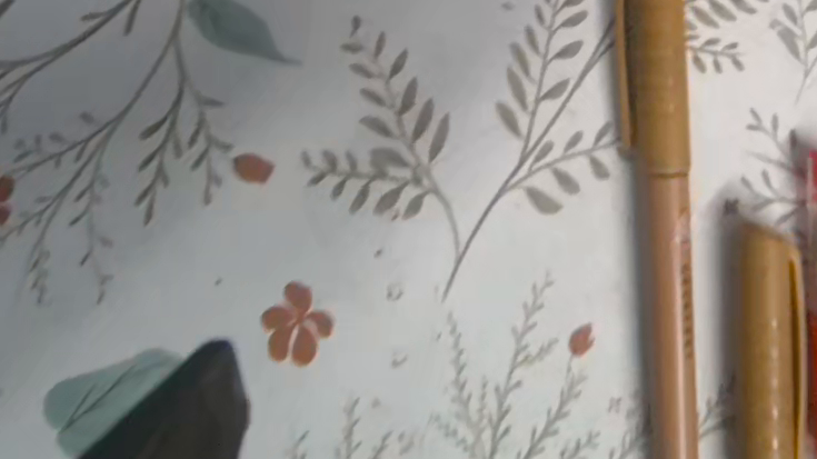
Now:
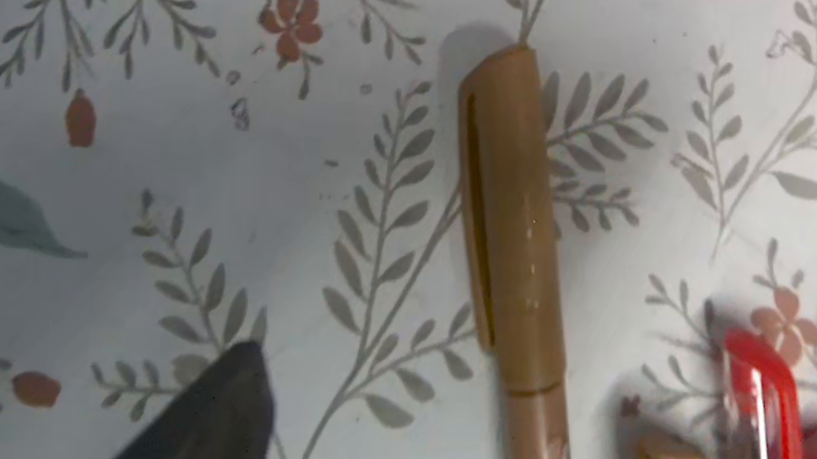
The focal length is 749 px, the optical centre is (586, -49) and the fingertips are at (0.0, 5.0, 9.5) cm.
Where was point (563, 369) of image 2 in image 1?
[688, 165]
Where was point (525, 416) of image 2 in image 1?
[661, 194]
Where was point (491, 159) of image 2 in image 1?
[640, 1]
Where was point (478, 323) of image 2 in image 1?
[619, 132]
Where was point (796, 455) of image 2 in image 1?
out of view
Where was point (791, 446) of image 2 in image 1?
out of view
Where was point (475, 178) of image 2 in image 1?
[626, 15]
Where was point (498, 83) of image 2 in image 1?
out of view
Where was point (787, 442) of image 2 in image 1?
out of view
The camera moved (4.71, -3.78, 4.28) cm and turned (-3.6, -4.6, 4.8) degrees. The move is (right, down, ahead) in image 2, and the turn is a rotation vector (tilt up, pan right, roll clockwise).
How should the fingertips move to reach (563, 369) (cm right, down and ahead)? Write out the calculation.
Same point in image 1: (688, 165)
Lens distortion: small
Corrected for the turn = (688, 165) rotated by (3.6, 4.6, -4.8) degrees = (764, 106)
Shift in y = 106 − 369 = -263 px
Pixels from centre = 106 − (-49) = 155 px
Depth = (focal length × move down − pixels from centre × move ahead) ÷ shift = (749 × (-3.78) − 155 × 4.28) ÷ (-263) = (-2831.22 − 663.4) ÷ (-263) = -3494.62 ÷ (-263) = 13.3 cm
Right of the camera ≈ -0.4 cm
Down from the camera ≈ 7.0 cm
Offset = (right, down, depth) − fingertips = (-0.4, 7.0, 13.3) − (0.0, 5.0, 9.5) = (-0.4, 2.0, 3.8) cm
Between the fingers? no
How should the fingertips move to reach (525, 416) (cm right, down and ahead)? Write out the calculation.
Same point in image 1: (661, 194)
Lens distortion: small
Corrected for the turn = (661, 194) rotated by (3.6, 4.6, -4.8) degrees = (739, 136)
Shift in y = 136 − 416 = -280 px
Pixels from centre = 136 − (-49) = 185 px
Depth = (focal length × move down − pixels from centre × move ahead) ÷ shift = (749 × (-3.78) − 185 × 4.28) ÷ (-280) = (-2831.22 − 791.8) ÷ (-280) = -3623.02 ÷ (-280) = 12.9 cm
Right of the camera ≈ -1.1 cm
Down from the camera ≈ 7.5 cm
Offset = (right, down, depth) − fingertips = (-1.1, 7.5, 12.9) − (0.0, 5.0, 9.5) = (-1.1, 2.5, 3.4) cm
Between the fingers? no
